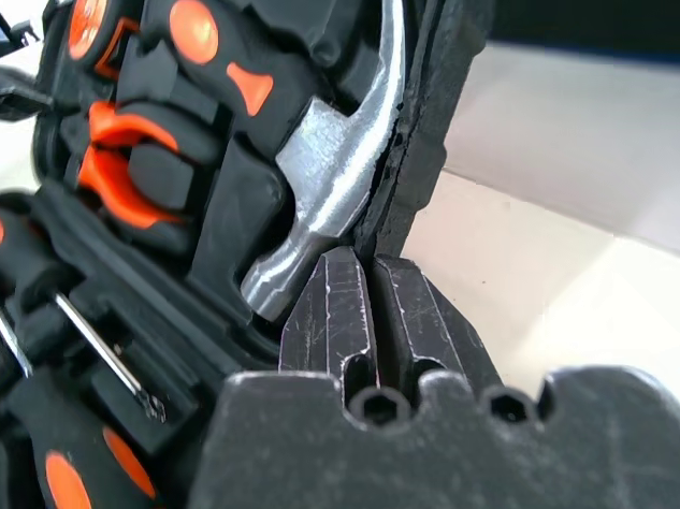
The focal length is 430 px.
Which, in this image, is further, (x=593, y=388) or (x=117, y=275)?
(x=117, y=275)

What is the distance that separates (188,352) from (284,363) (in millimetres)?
58

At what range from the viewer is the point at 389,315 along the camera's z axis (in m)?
0.071

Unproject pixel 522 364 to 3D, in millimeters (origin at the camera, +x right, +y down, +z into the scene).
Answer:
(62, 37, 144)

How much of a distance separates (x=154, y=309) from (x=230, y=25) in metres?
0.080

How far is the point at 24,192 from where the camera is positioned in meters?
0.171

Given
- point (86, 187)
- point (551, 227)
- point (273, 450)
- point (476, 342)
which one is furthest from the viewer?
point (551, 227)

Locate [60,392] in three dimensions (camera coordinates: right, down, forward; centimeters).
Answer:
(-6.9, 3.4, 10.4)

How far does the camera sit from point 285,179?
0.106 m

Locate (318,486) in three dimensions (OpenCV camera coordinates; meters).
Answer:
(-0.002, 0.019, 0.035)

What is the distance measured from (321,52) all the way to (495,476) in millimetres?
94

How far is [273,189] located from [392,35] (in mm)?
44

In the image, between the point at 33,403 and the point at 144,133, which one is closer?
the point at 33,403

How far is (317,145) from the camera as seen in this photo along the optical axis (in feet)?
0.327

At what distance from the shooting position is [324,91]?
102 mm

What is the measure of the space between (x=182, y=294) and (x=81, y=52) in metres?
0.163

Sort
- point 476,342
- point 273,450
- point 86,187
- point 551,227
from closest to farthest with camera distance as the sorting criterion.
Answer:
point 273,450 < point 476,342 < point 86,187 < point 551,227

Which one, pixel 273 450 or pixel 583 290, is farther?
pixel 583 290

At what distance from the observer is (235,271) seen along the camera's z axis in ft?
0.374

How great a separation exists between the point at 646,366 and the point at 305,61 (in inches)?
5.44

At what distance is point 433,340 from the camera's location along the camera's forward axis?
0.205ft

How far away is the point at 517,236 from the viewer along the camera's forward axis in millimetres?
181

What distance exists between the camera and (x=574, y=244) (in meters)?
0.173
